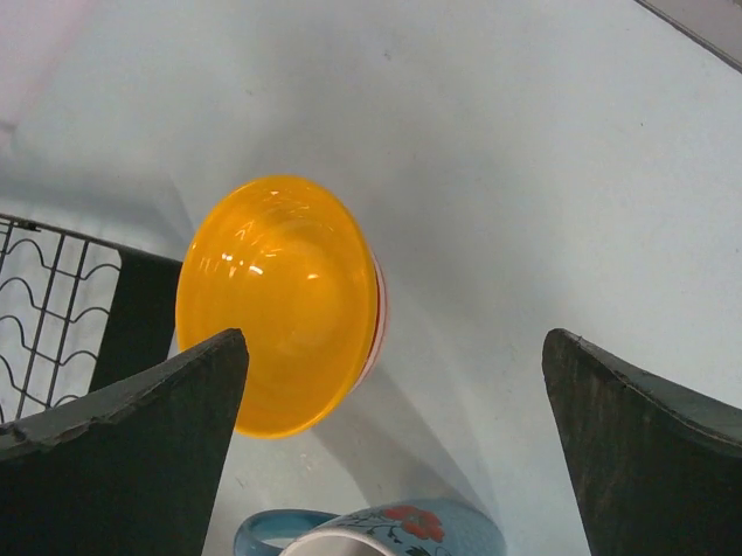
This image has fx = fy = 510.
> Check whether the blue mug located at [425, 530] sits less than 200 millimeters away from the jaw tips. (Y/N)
Y
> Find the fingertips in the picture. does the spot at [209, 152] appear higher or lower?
higher
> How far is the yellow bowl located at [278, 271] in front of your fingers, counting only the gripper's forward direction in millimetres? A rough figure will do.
approximately 87 millimeters
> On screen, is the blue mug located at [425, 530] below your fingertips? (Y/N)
Y
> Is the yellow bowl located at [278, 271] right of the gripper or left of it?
left
